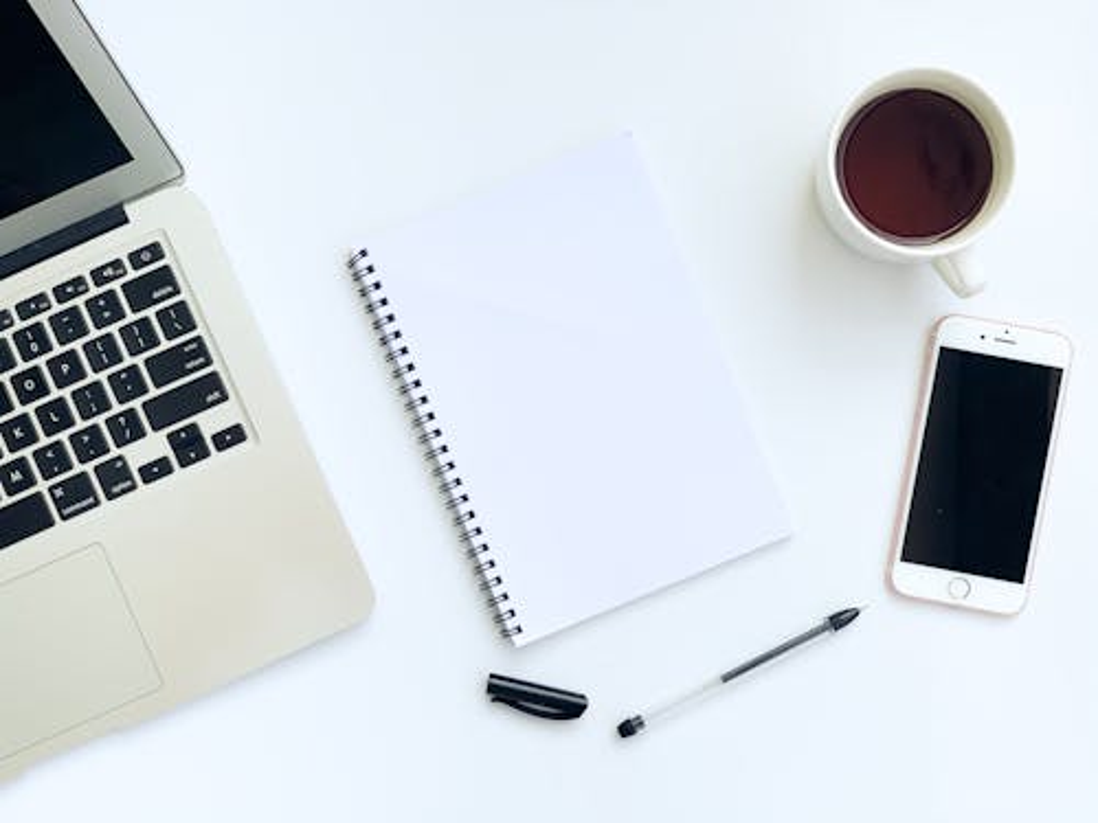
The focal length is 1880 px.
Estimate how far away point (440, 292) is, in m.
0.907
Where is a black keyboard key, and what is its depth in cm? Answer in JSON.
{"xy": [185, 400], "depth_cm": 87.1}
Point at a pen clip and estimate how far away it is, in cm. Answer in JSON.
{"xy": [536, 699], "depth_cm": 91.0}
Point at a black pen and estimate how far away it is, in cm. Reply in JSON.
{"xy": [738, 670], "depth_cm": 91.4}
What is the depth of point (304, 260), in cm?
91.0
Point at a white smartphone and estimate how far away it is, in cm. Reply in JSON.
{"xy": [980, 464], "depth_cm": 91.8}
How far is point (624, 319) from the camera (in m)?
0.912
